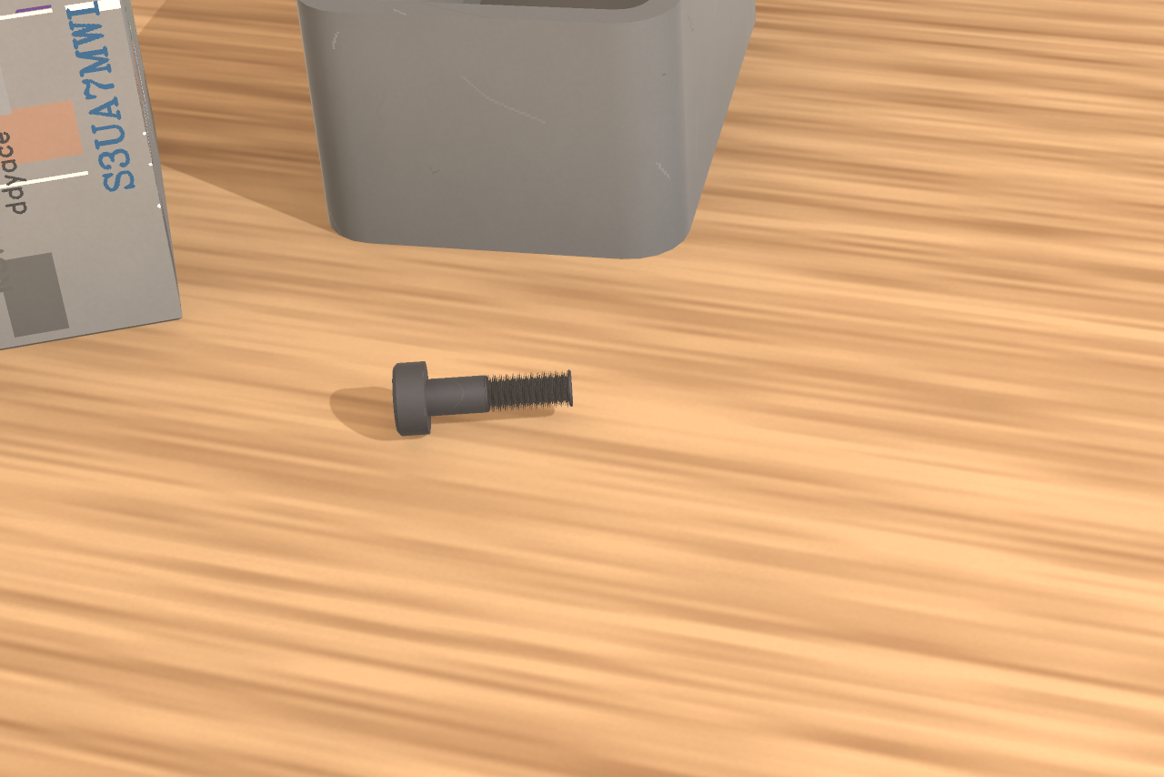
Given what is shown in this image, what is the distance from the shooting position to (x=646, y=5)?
0.356m

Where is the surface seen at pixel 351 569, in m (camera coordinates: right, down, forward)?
(-0.033, 0.026, 0.314)

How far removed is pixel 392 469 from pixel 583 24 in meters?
0.079

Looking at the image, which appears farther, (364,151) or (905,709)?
(364,151)

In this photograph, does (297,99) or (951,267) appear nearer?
(951,267)

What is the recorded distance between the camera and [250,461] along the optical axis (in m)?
0.337

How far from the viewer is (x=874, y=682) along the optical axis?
11.39 inches

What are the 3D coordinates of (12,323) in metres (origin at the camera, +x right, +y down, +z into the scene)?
(-0.095, -0.011, 0.362)

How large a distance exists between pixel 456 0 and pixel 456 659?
193mm

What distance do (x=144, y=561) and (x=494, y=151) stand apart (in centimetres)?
9.7

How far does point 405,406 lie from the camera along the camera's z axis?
332mm

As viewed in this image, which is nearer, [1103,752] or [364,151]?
[1103,752]

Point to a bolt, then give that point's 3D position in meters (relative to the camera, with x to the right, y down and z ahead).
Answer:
[466,395], at (-0.018, 0.001, 0.335)

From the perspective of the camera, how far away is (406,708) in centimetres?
29.1

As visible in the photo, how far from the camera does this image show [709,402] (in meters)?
0.342

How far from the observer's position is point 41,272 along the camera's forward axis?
35.8cm

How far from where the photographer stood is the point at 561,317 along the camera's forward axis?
36.4cm
